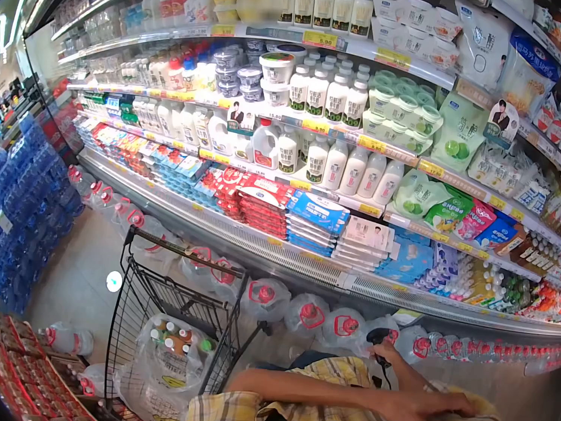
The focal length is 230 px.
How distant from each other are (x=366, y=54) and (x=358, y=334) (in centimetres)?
119.1

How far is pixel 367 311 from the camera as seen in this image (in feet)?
3.63

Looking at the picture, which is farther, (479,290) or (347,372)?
(479,290)

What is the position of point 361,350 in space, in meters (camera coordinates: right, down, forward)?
(0.429, 0.772, 1.041)

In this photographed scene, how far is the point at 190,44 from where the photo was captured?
2.698ft

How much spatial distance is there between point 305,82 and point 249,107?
0.21 meters

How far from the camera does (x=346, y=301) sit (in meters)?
1.19

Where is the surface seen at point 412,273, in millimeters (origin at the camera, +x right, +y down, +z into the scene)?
(655, 325, 996)

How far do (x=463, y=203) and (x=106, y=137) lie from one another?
2114 mm

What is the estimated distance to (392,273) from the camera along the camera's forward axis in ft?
3.39

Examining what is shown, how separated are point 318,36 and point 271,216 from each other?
80.5cm

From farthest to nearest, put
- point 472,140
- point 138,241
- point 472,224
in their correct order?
point 138,241, point 472,224, point 472,140

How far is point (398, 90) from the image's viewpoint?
0.57m

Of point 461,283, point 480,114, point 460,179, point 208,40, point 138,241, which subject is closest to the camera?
point 480,114

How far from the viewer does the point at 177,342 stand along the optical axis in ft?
2.75

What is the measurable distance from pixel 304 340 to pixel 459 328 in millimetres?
1002

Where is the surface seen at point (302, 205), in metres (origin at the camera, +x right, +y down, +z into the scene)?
(0.087, -0.021, 0.935)

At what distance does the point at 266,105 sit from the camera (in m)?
0.73

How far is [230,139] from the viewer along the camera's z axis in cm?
96.2

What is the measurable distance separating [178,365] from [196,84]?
123.0 centimetres

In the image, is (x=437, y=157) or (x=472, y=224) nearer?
(x=437, y=157)

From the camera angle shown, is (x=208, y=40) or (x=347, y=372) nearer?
(x=347, y=372)

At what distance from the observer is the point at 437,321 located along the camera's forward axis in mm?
981
